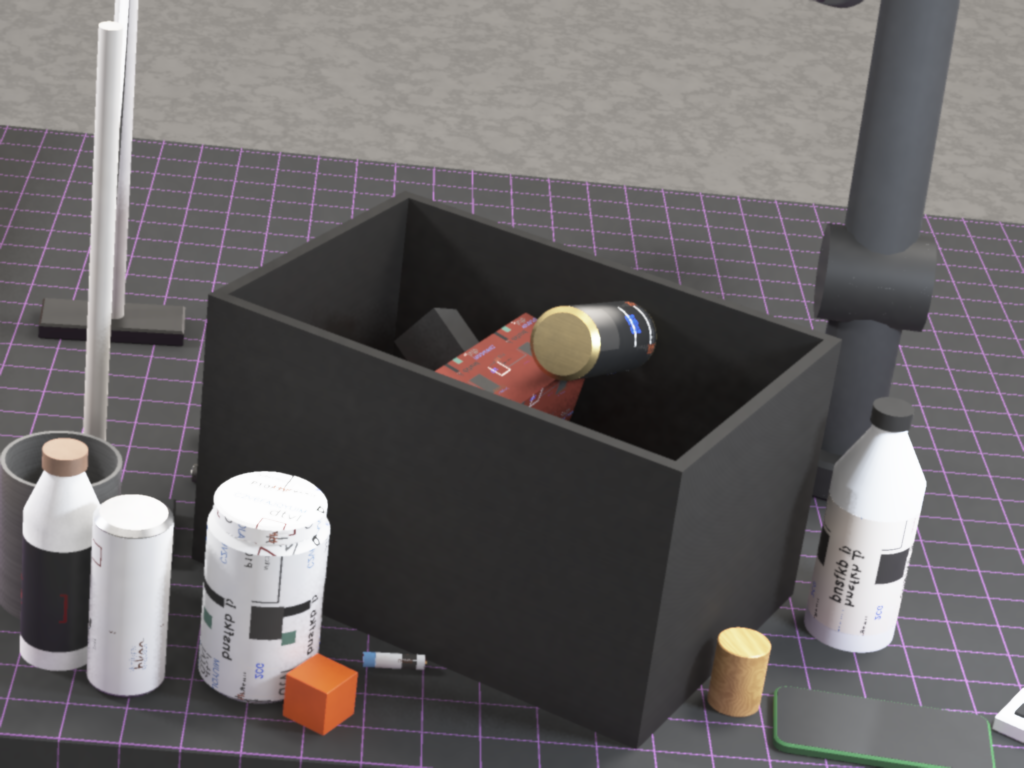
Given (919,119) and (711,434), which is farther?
(919,119)

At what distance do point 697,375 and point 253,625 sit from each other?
41.2cm

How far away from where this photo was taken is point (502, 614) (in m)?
1.732

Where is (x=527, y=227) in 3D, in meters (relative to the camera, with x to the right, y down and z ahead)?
(0.015, -0.156, 2.488)

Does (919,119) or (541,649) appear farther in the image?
(919,119)

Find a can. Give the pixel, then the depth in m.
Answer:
[129, 595], 1.657 m

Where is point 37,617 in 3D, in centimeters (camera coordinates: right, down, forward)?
(-32.4, 15.9, 170.2)

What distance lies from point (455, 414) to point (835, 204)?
3102 mm

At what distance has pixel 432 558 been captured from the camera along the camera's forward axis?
174.7 centimetres

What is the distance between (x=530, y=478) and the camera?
1.678 metres

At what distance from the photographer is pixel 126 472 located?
1.970 m

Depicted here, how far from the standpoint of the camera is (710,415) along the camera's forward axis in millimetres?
1889

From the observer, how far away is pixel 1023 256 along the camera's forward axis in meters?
2.565

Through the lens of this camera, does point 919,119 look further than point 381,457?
Yes

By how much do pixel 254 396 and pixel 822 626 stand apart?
45.6cm

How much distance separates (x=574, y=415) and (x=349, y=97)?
3042 mm

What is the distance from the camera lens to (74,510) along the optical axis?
167.0cm

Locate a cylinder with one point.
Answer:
(738,672)

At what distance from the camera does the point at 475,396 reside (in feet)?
5.504
